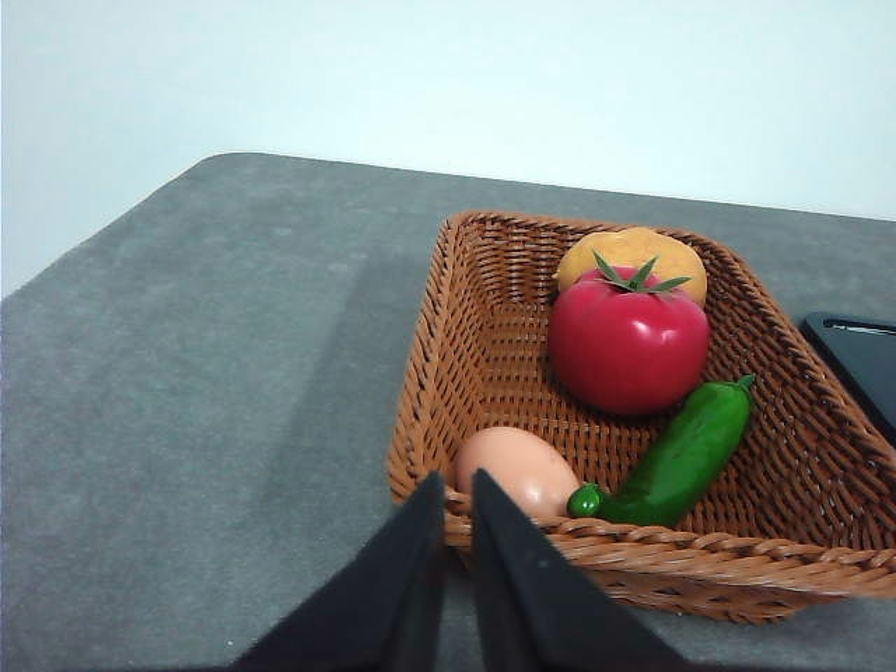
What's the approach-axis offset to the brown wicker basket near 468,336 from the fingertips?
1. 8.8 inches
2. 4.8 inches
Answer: 1.
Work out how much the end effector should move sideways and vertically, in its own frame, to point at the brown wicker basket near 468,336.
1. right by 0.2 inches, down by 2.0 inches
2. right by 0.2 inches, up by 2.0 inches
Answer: 1.
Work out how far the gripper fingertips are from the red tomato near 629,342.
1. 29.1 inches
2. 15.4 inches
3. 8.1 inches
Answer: 3.
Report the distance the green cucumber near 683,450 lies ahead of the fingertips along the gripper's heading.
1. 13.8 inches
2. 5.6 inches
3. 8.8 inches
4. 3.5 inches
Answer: 2.
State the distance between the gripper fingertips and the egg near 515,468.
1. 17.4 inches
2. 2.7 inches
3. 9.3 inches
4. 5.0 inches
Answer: 4.
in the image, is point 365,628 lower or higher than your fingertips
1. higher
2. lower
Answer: 2.
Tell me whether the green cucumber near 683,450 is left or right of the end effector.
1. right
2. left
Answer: 1.
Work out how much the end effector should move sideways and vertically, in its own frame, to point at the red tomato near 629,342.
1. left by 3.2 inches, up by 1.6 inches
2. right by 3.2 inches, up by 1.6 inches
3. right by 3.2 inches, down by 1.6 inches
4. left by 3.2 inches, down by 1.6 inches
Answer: 3.
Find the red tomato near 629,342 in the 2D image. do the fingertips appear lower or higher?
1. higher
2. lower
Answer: 2.
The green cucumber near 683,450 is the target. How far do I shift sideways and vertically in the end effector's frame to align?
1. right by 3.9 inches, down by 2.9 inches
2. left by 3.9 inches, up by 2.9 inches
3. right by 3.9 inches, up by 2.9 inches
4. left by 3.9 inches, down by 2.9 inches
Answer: 1.
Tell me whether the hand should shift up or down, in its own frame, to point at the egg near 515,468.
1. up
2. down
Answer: 2.
